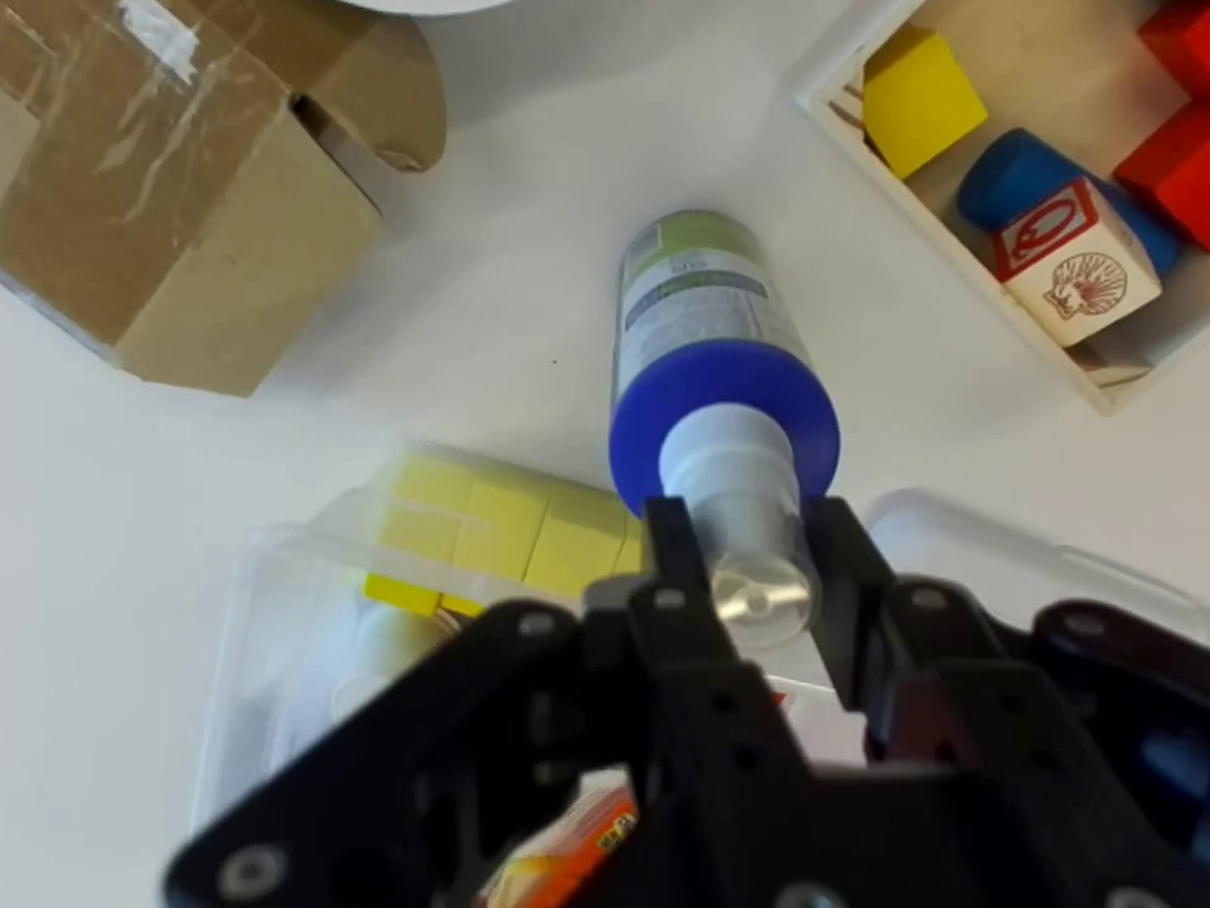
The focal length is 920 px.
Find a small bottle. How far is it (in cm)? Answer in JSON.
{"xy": [726, 436], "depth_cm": 18.2}
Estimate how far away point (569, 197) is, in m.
0.321
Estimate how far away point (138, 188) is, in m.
0.269
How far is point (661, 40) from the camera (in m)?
0.296
